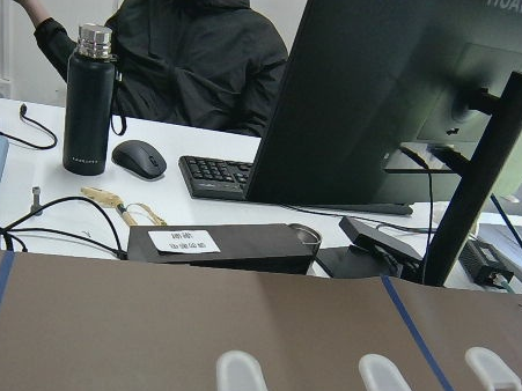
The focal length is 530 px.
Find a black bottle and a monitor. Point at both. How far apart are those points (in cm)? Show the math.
Black bottle: at (92, 72), depth: about 79.5 cm
Monitor: at (382, 75), depth: about 58.4 cm
Offset in the image plane: about 37.8 cm
Depth offset = 79.5 - 58.4 = 21.1 cm
Distance = sqrt(offset in the image plane^2 + depth offset^2) = sqrt(37.8^2 + 21.1^2) = 43.3 cm
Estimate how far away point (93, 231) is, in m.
0.753
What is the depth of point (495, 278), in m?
0.854
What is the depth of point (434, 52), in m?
0.591
